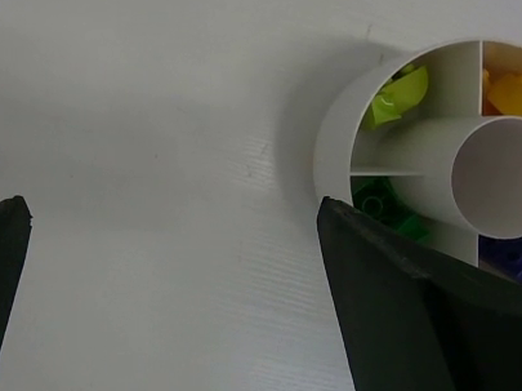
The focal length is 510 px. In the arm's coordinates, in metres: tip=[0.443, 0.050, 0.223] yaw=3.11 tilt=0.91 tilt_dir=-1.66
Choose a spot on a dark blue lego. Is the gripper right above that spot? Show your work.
Dark blue lego: pixel (520, 258)
Going straight down, the gripper lands at: (165, 183)
Offset right in the image ≈ 0.201 m
Offset up in the image ≈ -0.044 m
Image right, in the arm's axes = (cos(yaw), sin(yaw)) = (cos(3.11), sin(3.11)) = (-1.000, 0.032)
Image up, in the arm's axes = (-sin(yaw), cos(yaw)) = (-0.032, -1.000)
Move = offset right · image right + offset up · image up = 0.201 · (-1.000, 0.032) + (-0.044) · (-0.032, -1.000) = (-0.200, 0.050) m
Target = tip + move = (0.443, 0.050) + (-0.200, 0.050) = (0.243, 0.100) m
Distance to move = √((-0.200)² + 0.050²) = 0.206 m
Lined up (within 0.02 m)? 0.206 ≥ 0.02, so no
